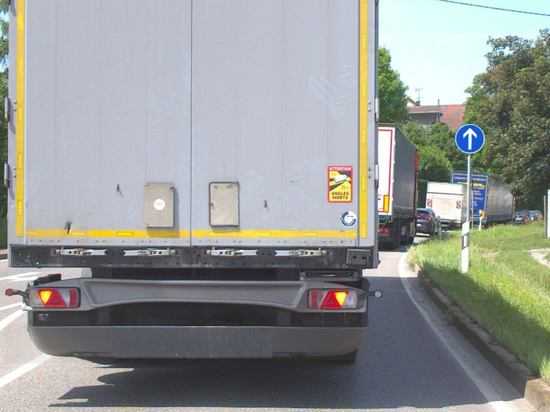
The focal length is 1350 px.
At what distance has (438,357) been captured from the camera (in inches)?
500

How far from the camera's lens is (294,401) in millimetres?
9640

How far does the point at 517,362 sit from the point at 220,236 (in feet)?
11.0

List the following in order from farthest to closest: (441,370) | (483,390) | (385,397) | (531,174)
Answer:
(531,174)
(441,370)
(483,390)
(385,397)

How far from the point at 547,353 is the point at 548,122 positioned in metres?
42.8

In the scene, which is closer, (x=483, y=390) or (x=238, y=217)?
(x=238, y=217)

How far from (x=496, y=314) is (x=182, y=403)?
647 centimetres

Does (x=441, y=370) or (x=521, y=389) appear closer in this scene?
(x=521, y=389)

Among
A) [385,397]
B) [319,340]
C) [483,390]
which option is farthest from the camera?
[483,390]

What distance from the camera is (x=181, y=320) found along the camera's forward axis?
994 centimetres

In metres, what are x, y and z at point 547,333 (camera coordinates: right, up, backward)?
(2.63, -1.22, -12.96)

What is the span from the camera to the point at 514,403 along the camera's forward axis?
9791 millimetres

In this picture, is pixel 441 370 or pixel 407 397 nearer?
pixel 407 397

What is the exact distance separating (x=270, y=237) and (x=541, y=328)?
16.3 feet

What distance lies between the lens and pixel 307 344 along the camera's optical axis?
30.3 ft

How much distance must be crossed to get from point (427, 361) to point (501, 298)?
5.13 metres

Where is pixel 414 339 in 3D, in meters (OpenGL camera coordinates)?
(1.49, -1.42, -14.30)

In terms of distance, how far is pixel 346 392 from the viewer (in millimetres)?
10264

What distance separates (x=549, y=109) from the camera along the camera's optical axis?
53078 mm

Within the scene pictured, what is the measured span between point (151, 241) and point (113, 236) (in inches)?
10.2

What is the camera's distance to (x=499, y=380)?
36.3ft

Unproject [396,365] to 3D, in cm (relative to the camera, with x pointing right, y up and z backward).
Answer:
(109, -142, -1200)

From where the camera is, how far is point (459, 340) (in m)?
14.2
